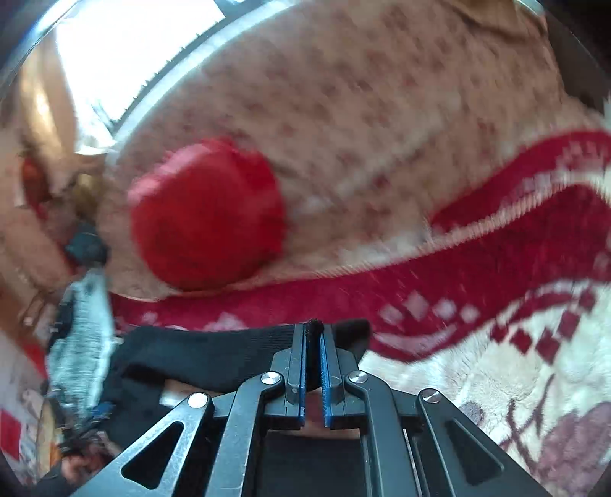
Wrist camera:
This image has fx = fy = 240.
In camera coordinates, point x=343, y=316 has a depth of 10 in.
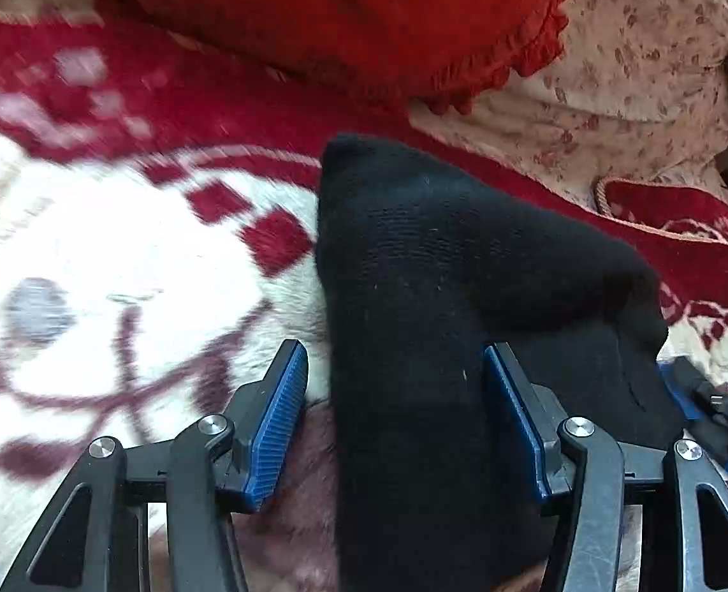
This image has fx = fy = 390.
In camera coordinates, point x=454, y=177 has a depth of 5 in.
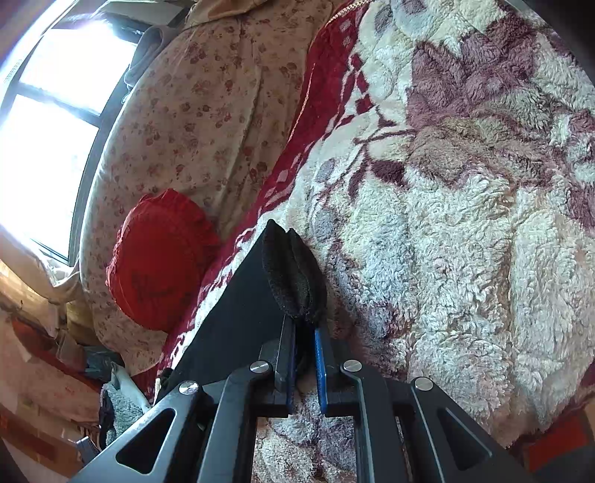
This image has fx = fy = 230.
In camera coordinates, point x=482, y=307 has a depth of 3 in.
